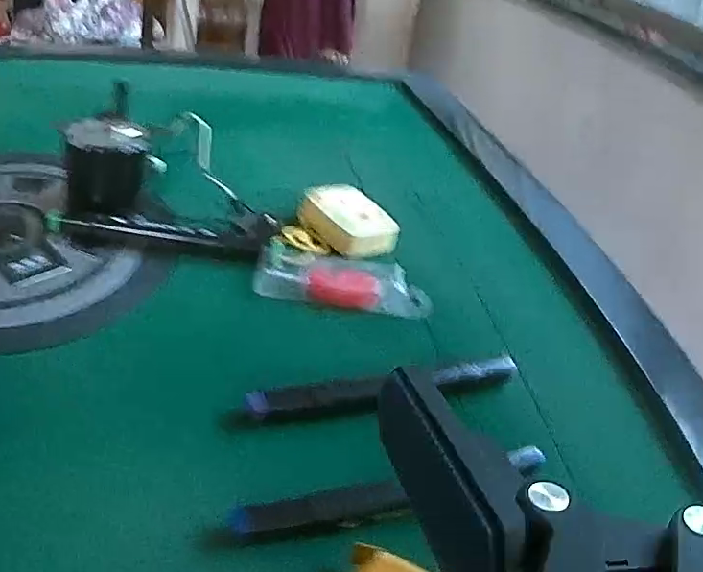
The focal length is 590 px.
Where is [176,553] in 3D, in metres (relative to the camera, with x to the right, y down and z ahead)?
(-0.059, 0.102, 0.200)

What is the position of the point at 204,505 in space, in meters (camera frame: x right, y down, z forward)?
(-0.054, 0.088, 0.220)

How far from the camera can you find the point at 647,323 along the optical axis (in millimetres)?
386

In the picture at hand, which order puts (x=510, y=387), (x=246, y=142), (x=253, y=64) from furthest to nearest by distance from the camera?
(x=253, y=64) → (x=246, y=142) → (x=510, y=387)

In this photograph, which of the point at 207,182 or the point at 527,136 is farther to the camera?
the point at 527,136

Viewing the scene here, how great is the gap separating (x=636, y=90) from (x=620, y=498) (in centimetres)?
114.6

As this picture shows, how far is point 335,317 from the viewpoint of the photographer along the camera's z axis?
0.335 m

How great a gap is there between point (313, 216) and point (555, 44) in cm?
128.4

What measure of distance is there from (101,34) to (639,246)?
1.630 meters

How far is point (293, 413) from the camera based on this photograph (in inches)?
10.36

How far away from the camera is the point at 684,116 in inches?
40.79

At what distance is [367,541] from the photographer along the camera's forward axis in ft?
0.735

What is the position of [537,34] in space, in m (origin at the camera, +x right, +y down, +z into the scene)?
(0.543, -0.647, 1.460)

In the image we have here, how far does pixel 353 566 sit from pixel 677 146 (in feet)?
3.755

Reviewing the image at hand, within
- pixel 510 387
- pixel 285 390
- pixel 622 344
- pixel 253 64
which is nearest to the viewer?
pixel 285 390

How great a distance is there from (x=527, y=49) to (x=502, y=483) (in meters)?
1.632

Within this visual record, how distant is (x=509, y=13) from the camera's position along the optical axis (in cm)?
155.6

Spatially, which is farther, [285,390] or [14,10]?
[14,10]

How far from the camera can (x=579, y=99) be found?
1335mm

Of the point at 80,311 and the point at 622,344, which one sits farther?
the point at 622,344

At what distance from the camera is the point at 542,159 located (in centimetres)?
147.3

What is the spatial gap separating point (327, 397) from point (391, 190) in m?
0.250

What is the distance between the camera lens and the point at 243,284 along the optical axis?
0.340 metres
